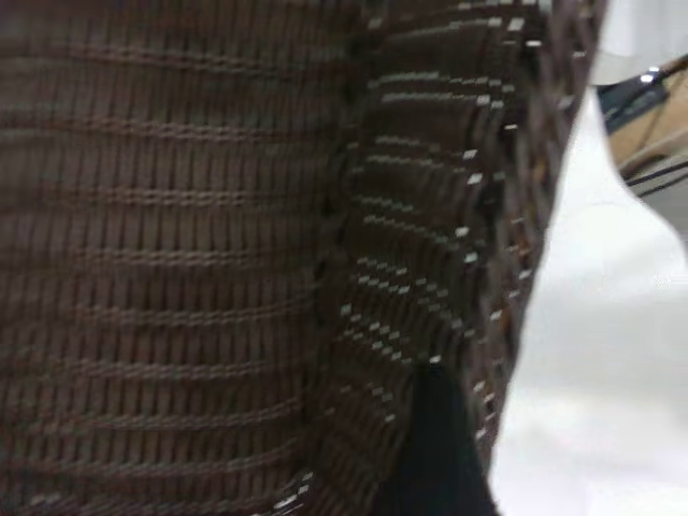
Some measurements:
Checking: how far is the point at x=563, y=501 from my camera right now?
Around 323 millimeters
Say the depth of the point at x=610, y=466.
Around 324 millimeters
Would you say the point at x=615, y=419 lies more than 200 millimeters from where the camera is? Answer yes or no.
Yes
Range to the point at x=426, y=471?
Around 85 millimeters
